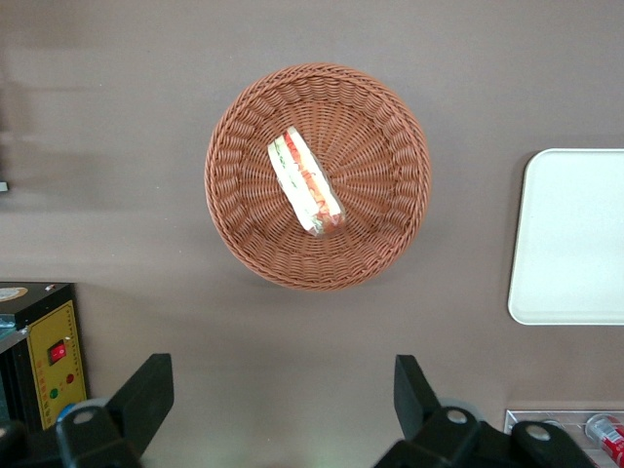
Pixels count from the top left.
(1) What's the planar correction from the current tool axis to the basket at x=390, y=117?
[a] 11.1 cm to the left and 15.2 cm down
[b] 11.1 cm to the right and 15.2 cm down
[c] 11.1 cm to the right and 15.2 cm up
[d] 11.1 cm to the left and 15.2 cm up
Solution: c
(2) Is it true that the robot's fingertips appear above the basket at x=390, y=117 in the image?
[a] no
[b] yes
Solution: a
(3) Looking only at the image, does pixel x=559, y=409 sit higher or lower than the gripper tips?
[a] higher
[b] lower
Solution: b
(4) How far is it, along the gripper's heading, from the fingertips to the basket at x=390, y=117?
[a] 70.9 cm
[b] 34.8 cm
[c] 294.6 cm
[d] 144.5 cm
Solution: b
